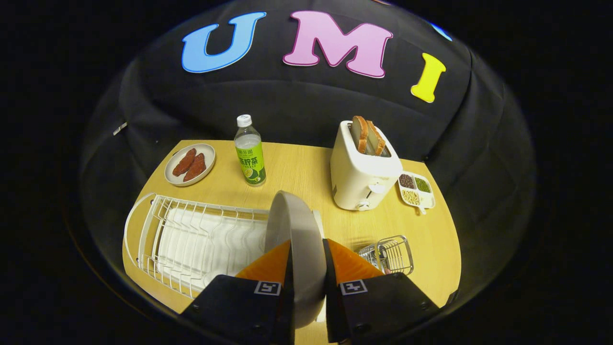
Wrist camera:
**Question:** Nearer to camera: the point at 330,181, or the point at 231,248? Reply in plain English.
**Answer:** Of the two, the point at 330,181 and the point at 231,248, the one nearest the camera is the point at 231,248.

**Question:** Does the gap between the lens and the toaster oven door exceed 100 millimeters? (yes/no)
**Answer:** I'd need a view that shows the toaster oven door, and this one doesn't.

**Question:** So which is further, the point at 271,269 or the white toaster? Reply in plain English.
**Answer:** Between the point at 271,269 and the white toaster, the one lying at greater depth is the white toaster.

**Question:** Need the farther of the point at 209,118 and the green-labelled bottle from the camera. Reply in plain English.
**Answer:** Between the point at 209,118 and the green-labelled bottle, the greater distance from the camera belongs to the point at 209,118.

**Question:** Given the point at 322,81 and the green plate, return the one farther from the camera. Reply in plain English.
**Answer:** I don't see the green plate anywhere in the frame.

